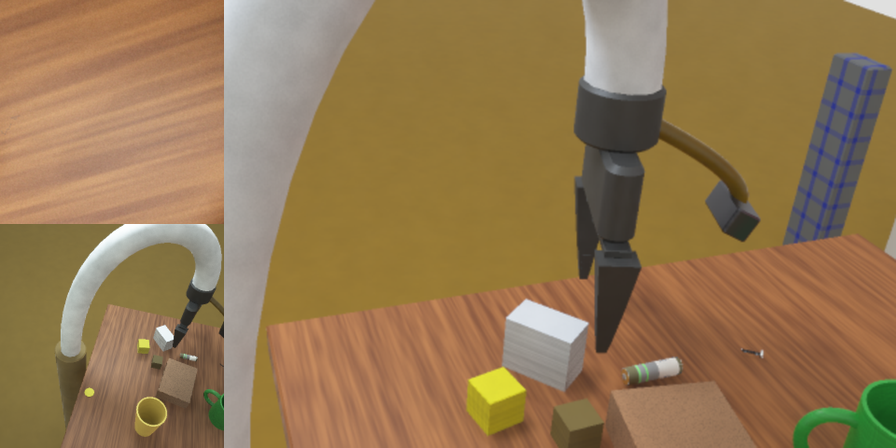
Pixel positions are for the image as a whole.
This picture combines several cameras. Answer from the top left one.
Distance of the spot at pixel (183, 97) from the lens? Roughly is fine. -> 5 inches
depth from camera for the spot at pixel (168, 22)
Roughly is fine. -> 5 inches
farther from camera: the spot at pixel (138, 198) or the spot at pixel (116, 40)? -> the spot at pixel (138, 198)
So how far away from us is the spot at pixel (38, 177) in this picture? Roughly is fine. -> 6 inches
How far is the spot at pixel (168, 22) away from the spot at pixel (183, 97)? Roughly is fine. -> 1 inch
